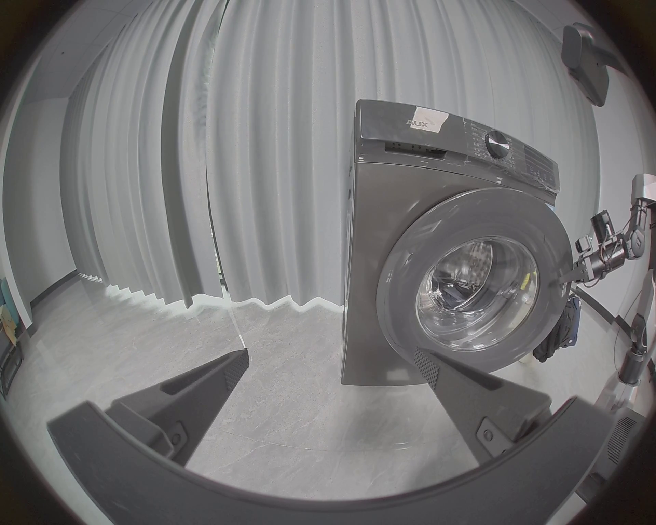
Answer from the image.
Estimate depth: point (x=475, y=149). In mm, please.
It's roughly 248mm from the lens.
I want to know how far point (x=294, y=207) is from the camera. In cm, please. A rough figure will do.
It's roughly 82cm from the lens.
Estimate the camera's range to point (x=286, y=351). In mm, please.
Around 740mm.
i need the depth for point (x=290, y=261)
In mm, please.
Approximately 936mm.
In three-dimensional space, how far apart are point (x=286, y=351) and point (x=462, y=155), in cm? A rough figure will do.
The distance is about 89cm.
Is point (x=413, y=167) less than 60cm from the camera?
yep
